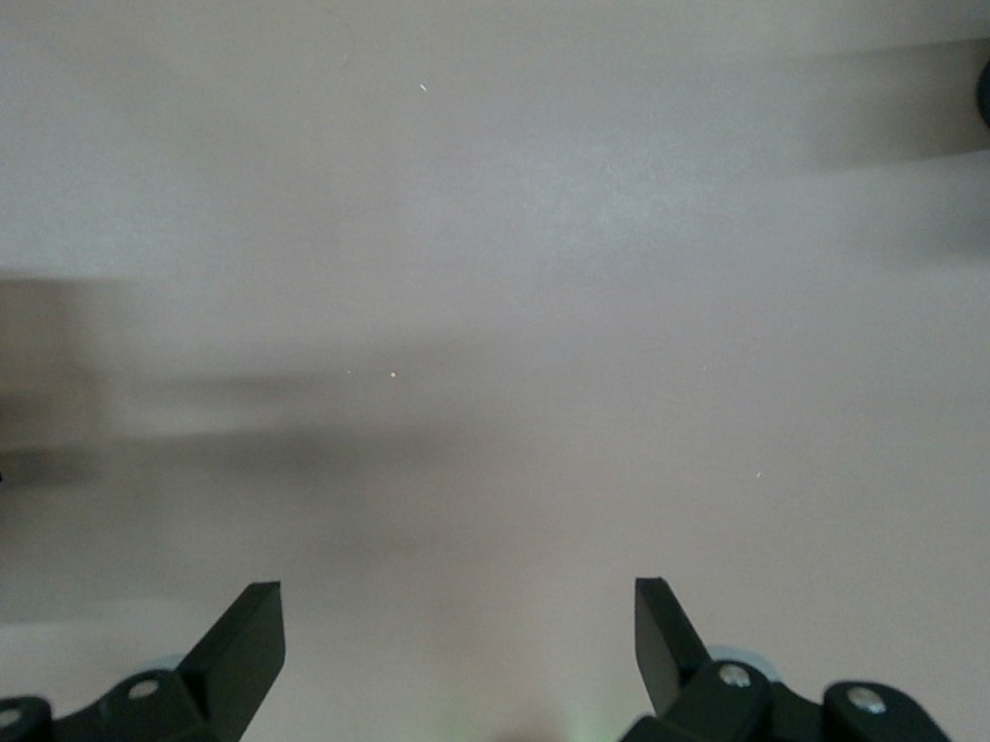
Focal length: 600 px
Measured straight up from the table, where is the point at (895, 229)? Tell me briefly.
Relative to the table, the height of the point at (895, 229) is 0.0 centimeters.
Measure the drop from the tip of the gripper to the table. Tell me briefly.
The fingertips are 44.2 centimeters off the table.
